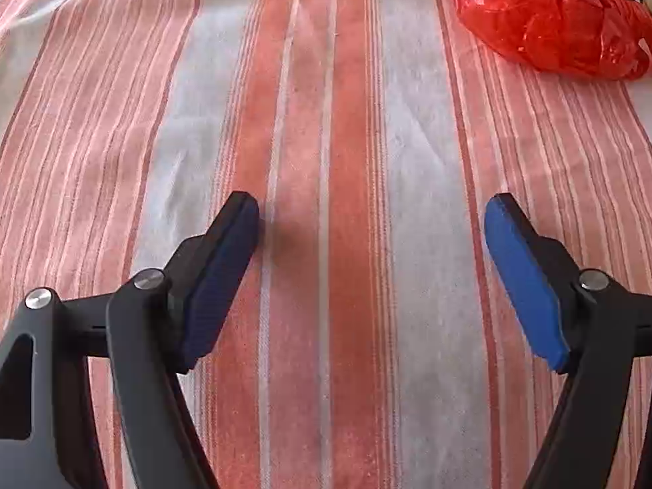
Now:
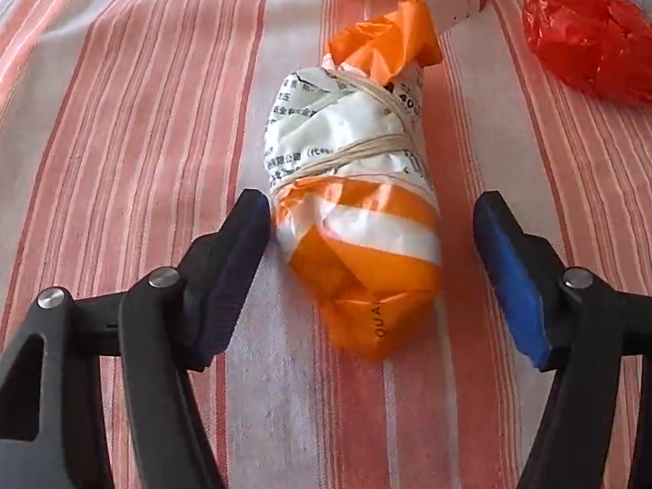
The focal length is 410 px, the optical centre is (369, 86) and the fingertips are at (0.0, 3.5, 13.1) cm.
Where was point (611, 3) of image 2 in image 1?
out of view
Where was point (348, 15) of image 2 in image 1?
out of view
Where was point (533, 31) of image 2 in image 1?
out of view
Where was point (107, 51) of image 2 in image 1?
[67, 33]
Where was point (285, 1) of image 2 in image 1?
out of view
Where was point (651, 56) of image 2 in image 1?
[589, 22]
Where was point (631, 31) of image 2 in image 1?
out of view
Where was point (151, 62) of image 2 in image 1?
[101, 41]
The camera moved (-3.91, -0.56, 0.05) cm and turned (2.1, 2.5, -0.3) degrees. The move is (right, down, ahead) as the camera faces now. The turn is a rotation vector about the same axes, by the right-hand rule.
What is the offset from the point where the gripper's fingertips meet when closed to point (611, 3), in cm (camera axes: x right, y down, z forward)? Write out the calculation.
In image 1: out of view, so can't triangulate
Estimated depth ≈ 14.7 cm
Right of the camera ≈ 10.1 cm
Down from the camera ≈ -3.5 cm
From the fingertips = (right, down, depth) - fingertips = (10.1, -3.5, 14.7) - (0.0, 3.5, 13.1) = (10.1, -7.0, 1.6) cm
Between the fingers? no
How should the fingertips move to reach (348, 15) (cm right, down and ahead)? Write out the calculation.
In image 1: out of view, so can't triangulate
Estimated depth ≈ 17.8 cm
Right of the camera = (x - centre x) * depth / focal length = (348 - 369) * 17.8 / 410 = -0.9 cm
Down from the camera = (y - centre y) * depth / focal length = (15 - 86) * 17.8 / 410 = -3.1 cm
From the fingertips = (right, down, depth) - fingertips = (-0.9, -3.1, 17.8) - (0.0, 3.5, 13.1) = (-0.9, -6.6, 4.7) cm
Between the fingers? no
